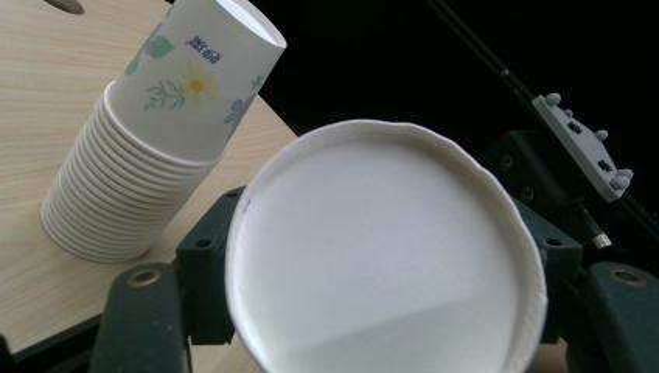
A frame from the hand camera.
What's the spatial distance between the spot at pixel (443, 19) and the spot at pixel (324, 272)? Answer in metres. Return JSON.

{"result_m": 1.044}

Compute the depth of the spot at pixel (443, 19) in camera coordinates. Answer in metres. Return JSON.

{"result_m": 0.937}

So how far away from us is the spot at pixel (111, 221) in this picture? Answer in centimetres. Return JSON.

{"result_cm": 19.8}

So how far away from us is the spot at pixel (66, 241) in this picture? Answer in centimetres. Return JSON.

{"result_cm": 20.6}

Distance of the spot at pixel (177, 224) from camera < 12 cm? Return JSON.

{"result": false}

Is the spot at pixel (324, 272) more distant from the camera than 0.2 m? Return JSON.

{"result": false}

